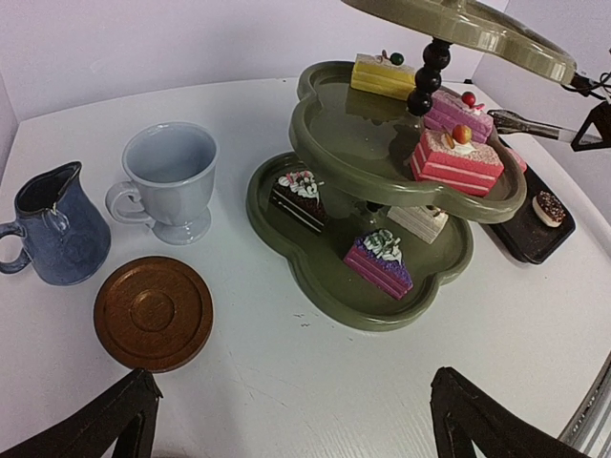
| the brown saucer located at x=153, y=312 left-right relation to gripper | left |
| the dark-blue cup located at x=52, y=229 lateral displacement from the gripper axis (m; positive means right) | -0.208 |
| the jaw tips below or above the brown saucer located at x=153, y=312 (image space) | below |
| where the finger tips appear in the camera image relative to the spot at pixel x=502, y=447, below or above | above |
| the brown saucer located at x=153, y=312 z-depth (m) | 0.259 |
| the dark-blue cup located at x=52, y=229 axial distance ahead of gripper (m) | 0.137 |
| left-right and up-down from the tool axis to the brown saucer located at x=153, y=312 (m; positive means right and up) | [-0.126, -0.094] |
